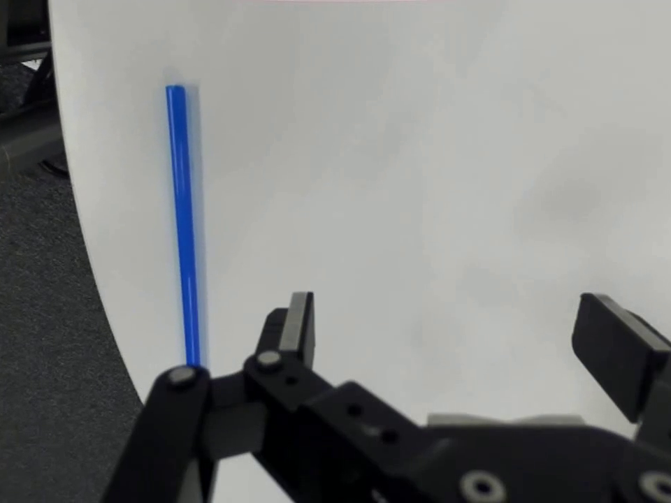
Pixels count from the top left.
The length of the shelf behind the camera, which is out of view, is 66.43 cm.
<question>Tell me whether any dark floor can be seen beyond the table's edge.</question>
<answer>Yes, dark floor is visible on the left.</answer>
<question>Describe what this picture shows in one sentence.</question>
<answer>A black robotic gripper is held open over a white table with a thin blue stick, possibly a straw, lying on it and dark carpet visible at the left.</answer>
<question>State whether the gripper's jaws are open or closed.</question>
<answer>Open</answer>
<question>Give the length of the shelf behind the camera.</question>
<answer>66.43 cm</answer>
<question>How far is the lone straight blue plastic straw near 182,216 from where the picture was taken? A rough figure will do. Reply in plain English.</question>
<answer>The distance between the lens and the lone straight blue plastic straw near 182,216 is 24 centimetres.</answer>
